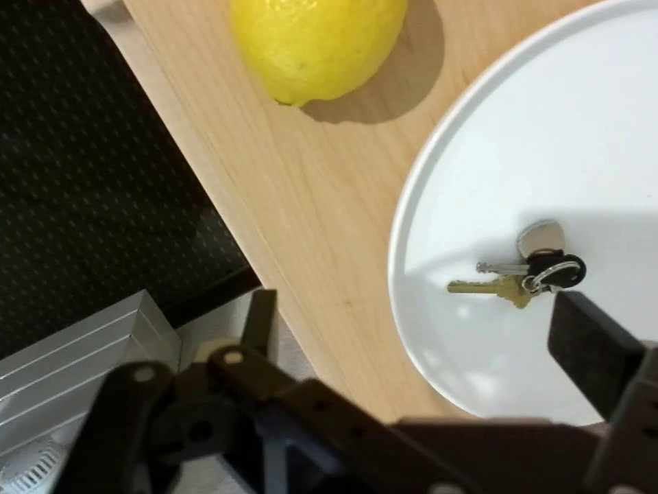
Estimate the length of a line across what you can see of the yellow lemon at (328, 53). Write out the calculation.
Physical size ≈ 5.9 cm
Endpoints: (240, 53), (389, 53)
Size in pixels = 389 − 240 = 149 px
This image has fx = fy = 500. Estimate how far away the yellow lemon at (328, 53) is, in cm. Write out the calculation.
Distance from the camera = focal length × physical size ÷ size in pixels = 500 × 5.9 ÷ 149 = 19.8 cm
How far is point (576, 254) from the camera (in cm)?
30.2
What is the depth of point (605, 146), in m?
0.276
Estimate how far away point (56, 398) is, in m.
0.706
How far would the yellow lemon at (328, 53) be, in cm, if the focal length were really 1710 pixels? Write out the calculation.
Distance from the camera = focal length × physical size ÷ size in pixels = 1710 × 5.9 ÷ 149 = 67.7 cm
